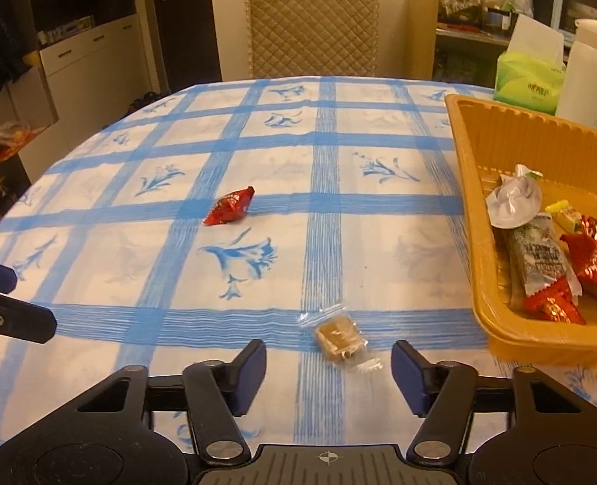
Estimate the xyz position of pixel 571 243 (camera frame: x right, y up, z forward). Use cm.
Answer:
(20.4, 0.3, 21.0)

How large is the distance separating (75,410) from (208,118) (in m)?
0.45

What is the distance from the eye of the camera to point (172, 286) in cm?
23.2

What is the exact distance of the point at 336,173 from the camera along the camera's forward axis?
31.9 cm

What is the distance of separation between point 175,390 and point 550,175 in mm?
373

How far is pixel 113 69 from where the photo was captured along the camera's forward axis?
2219 mm

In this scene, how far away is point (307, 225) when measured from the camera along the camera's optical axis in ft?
0.88

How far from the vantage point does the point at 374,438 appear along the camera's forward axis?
0.15 meters

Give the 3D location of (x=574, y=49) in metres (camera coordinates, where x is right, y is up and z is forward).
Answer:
(0.353, 0.265, 0.308)

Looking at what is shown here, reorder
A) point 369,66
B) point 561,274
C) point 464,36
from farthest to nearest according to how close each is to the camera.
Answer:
1. point 369,66
2. point 464,36
3. point 561,274

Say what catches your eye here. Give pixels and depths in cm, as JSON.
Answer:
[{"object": "quilted beige chair", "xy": [312, 27], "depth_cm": 100.0}, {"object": "green tissue box", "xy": [527, 84], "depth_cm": 42.0}, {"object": "white bottle", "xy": [587, 67], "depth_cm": 30.1}, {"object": "blue-checked tablecloth", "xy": [187, 266], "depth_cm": 24.5}]

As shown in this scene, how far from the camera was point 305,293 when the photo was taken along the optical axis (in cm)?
21.9

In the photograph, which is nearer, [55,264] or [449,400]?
[449,400]

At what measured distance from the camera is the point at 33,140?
159.1cm

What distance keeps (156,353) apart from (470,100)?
0.33 m

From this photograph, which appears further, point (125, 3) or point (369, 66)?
point (125, 3)

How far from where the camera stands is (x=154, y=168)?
0.36 metres

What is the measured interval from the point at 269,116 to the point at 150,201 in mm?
201
